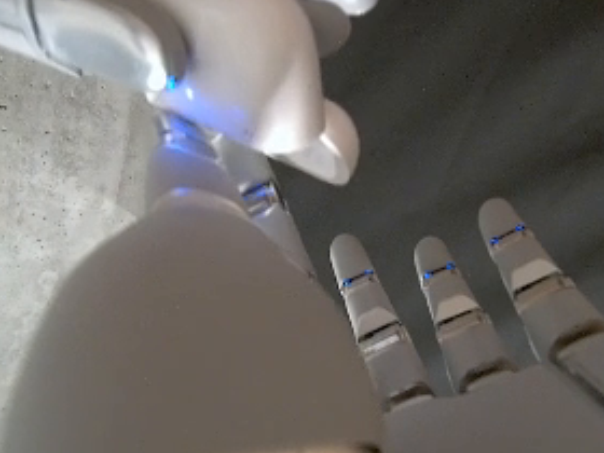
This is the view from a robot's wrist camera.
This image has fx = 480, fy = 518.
the point at (462, 227) or the point at (37, 210) nearer to camera the point at (462, 227)
What's the as-the-crow-flies distance from the point at (495, 67) to the point at (462, 227) (inches)? Round it. approximately 7 inches
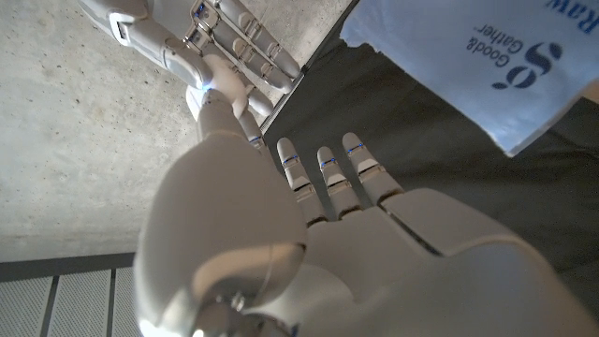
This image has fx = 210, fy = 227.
the point at (136, 220) or the point at (473, 163) nearer to camera the point at (473, 163)
What's the as-the-crow-flies distance from the point at (132, 92) to the point at (108, 44) (inches)? Round it. approximately 5 inches
